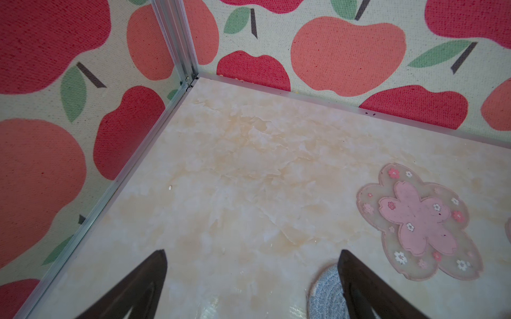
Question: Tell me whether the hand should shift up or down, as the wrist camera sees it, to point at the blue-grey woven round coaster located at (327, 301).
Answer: down

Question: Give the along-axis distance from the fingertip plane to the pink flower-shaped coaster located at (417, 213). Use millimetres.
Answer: around 133 mm

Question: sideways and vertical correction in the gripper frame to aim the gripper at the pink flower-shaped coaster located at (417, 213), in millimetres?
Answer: 243 mm to the right, 98 mm down

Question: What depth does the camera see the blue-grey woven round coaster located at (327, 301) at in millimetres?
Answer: around 208 mm

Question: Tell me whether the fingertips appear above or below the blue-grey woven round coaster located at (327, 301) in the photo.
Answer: above

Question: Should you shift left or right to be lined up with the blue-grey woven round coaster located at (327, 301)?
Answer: right

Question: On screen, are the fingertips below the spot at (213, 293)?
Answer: no

